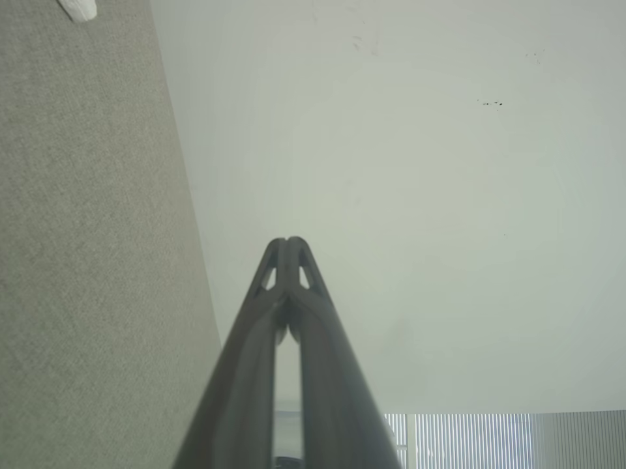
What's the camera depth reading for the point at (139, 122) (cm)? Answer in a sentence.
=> The depth is 26.6 cm.
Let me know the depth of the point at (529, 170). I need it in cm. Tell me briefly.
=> Somewhere near 66.4 cm.
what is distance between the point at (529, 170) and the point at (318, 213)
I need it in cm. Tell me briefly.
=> 44.0 cm or so.
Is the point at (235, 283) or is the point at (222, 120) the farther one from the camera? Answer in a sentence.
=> It's the point at (235, 283).
